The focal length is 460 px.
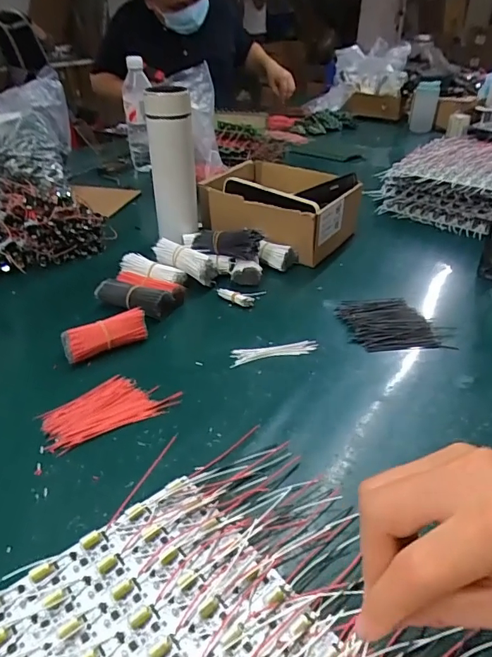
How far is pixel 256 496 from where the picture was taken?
0.354 meters

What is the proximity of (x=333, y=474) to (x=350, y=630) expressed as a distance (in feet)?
0.383

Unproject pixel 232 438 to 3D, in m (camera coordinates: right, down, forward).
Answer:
(-0.012, 0.098, 0.409)

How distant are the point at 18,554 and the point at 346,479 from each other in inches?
9.63

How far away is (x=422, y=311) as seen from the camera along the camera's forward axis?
56.6 cm

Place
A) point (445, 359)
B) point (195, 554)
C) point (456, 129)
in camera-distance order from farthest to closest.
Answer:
point (456, 129) > point (445, 359) > point (195, 554)

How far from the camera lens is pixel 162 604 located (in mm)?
289

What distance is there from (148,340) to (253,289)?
0.542 ft

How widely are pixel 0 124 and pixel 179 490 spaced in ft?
2.556

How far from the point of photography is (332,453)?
0.392 metres

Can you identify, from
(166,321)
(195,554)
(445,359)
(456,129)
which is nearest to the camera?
(195,554)

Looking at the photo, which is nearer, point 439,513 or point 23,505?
point 439,513

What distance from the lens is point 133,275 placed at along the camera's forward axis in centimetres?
60.8

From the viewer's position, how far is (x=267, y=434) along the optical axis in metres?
0.413

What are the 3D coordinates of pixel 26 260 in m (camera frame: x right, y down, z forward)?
(-0.313, -0.097, 0.657)

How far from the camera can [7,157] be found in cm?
80.6

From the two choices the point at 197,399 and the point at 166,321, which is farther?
the point at 166,321

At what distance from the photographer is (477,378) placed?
0.472 metres

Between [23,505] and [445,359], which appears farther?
[445,359]

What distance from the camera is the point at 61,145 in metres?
0.877

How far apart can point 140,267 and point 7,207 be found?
0.233m

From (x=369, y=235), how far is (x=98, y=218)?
1.418 ft

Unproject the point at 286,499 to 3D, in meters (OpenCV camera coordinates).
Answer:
(0.031, 0.131, 0.355)
